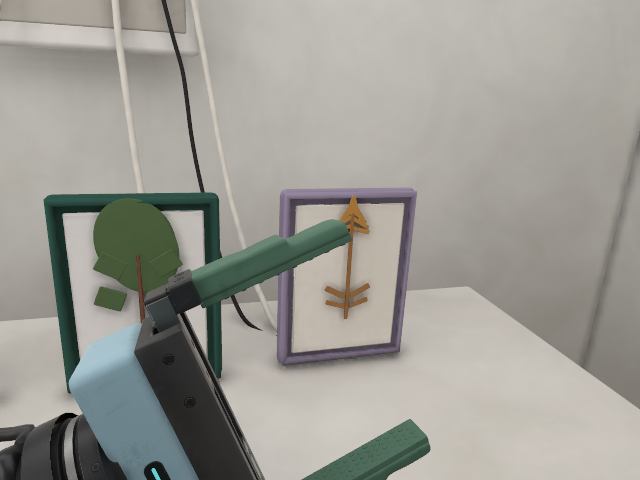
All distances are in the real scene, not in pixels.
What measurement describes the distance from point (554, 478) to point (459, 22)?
4.204ft

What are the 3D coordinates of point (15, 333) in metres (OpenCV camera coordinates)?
(-0.661, 0.203, 1.045)

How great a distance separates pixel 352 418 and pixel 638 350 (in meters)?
1.538

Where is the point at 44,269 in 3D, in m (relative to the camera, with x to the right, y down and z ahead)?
(-0.789, 0.084, 1.379)

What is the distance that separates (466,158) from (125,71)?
1.087 meters

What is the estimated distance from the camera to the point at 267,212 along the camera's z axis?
4.937 feet

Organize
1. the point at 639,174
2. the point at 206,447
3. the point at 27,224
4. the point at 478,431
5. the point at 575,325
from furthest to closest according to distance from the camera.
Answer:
the point at 575,325, the point at 639,174, the point at 27,224, the point at 478,431, the point at 206,447

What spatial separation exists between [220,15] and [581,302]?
1.738 meters

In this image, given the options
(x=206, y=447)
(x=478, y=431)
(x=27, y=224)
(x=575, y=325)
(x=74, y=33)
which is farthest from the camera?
(x=575, y=325)

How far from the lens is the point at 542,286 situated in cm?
190.0

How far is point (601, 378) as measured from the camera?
6.579 ft

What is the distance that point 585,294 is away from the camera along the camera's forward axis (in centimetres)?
197.5

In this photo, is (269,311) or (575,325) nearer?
(269,311)

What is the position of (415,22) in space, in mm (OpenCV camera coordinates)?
(287, -653, 1446)

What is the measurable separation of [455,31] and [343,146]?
19.43 inches

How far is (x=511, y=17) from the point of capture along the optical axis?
152.3 centimetres

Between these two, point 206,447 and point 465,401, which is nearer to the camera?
point 206,447

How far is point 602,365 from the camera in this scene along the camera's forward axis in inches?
78.65

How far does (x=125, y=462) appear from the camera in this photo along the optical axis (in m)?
0.194

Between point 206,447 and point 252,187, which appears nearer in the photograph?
point 206,447

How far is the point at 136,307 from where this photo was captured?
83.0 cm

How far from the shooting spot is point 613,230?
1909 millimetres

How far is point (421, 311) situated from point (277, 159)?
2.037 feet
